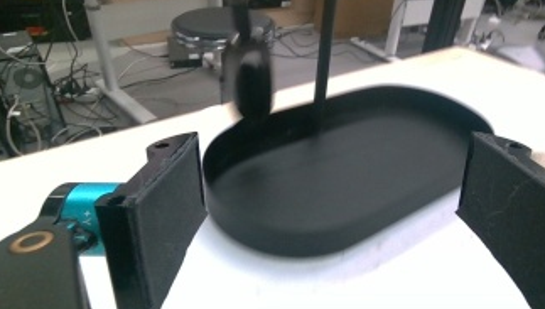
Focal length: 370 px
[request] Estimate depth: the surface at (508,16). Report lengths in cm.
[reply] Roughly 346.5 centimeters from the viewpoint.
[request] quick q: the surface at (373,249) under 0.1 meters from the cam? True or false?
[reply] False.
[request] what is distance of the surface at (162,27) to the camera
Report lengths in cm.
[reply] About 174.7 centimeters.
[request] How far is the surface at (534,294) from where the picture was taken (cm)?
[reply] The camera is 7.3 centimeters from the surface at (534,294).
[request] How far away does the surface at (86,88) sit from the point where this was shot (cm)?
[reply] The depth is 178.4 centimeters.
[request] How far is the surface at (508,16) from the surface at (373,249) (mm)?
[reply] About 4204 millimeters, straight-line.
